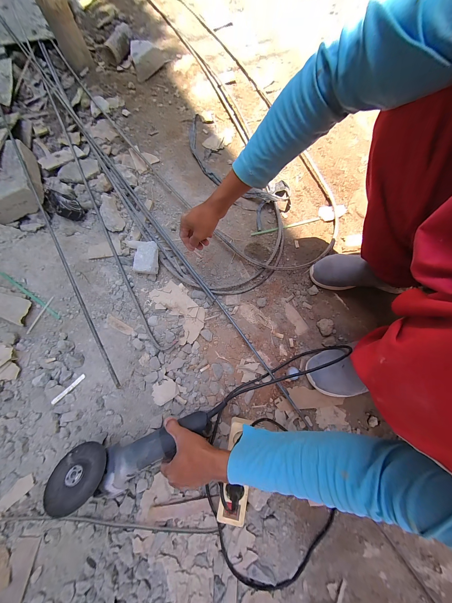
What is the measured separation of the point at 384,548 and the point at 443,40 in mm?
760

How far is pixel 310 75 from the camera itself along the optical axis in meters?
0.251

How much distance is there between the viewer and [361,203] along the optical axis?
0.630 metres

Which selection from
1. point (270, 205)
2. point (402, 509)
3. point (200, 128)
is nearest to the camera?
point (402, 509)

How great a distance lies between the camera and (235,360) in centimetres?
52.6

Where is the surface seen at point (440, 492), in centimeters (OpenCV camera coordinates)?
(21.3, 19.0, 19.7)

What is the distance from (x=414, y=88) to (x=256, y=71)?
1.045 meters

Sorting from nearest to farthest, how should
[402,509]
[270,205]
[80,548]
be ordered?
[402,509] < [80,548] < [270,205]

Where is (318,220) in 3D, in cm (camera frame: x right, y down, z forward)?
(30.1, -26.3, 64.4)

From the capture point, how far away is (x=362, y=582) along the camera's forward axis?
0.388 meters

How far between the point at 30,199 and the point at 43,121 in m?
0.622

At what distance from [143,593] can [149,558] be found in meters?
0.054

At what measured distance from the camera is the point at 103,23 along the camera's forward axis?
3.865ft

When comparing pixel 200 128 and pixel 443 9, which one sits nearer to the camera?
pixel 443 9

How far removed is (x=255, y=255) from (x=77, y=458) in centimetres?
61.4

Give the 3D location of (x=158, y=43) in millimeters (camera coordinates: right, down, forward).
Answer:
(-343, -1317, 1012)

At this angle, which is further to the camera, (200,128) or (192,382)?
(200,128)

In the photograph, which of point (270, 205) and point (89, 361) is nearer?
point (89, 361)

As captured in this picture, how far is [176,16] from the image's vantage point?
106.0cm

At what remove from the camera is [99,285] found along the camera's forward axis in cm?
58.1

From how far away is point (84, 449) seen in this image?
1.269 feet

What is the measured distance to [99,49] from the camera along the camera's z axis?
107.8cm

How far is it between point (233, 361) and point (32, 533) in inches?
20.34
